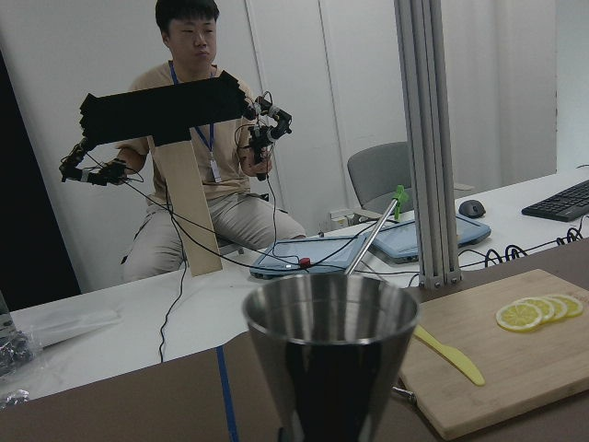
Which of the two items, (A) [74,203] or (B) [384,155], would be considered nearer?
(B) [384,155]

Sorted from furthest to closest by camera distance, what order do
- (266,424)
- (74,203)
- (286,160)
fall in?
(286,160), (74,203), (266,424)

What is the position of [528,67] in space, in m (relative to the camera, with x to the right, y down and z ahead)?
(1.268, -0.845, 2.315)

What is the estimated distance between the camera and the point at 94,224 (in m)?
2.407

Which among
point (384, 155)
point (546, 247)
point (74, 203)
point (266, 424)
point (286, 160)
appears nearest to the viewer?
point (266, 424)

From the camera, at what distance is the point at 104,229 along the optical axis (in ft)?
7.978

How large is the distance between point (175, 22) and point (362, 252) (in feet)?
3.277

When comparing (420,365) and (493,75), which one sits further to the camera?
(493,75)

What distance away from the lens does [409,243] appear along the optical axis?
45.78 inches

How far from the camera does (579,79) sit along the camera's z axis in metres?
2.216

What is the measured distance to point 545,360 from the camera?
1.659 ft

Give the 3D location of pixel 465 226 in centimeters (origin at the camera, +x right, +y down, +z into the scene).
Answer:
(47.7, 0.7, 120.1)

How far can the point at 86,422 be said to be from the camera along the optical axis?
0.569 metres

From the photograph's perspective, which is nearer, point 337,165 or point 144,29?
point 144,29

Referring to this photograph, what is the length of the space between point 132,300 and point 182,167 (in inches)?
15.66

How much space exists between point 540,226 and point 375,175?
104.0 cm

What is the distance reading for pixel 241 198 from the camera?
5.474ft

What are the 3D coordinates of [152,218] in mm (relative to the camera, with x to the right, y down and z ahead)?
(-532, -18, 1596)

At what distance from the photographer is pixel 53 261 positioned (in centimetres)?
227.0

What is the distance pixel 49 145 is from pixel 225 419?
86.82 inches

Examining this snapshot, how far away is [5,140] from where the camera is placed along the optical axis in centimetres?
209.3

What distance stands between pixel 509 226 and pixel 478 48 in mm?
1750

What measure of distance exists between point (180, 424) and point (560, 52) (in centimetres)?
246.1
